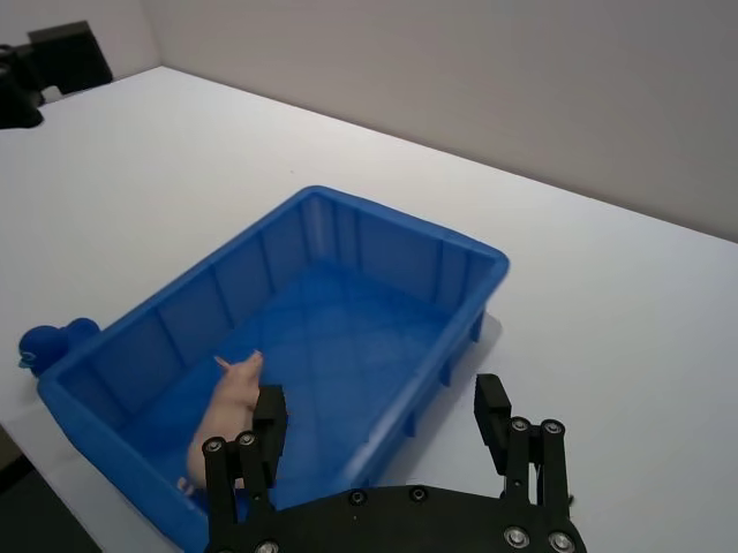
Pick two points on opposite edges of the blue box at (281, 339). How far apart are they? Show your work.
Real size ≈ 18.3 cm
Opposite edges: (217, 249), (378, 477)
Apparent size = √((378 − 217)² + (477 − 249)²) = 279 px
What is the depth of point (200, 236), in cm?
45.6
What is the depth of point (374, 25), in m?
0.533
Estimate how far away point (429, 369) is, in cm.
24.5
